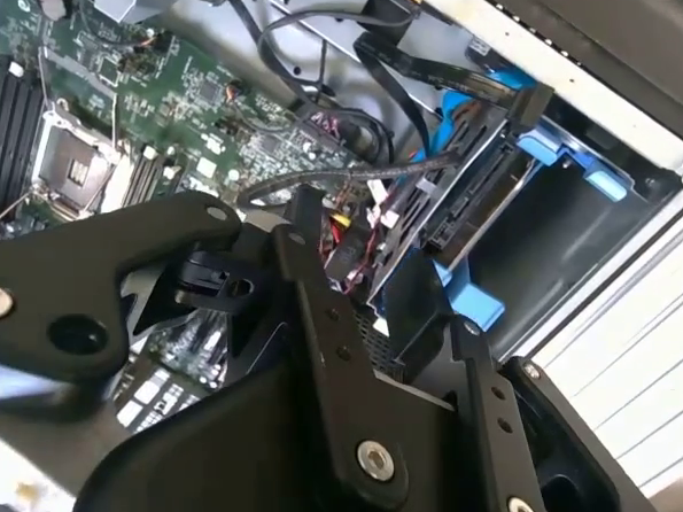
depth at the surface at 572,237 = 23 centimetres
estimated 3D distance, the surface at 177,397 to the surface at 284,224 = 39 centimetres
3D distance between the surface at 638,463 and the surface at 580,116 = 39 centimetres
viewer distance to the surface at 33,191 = 40 centimetres
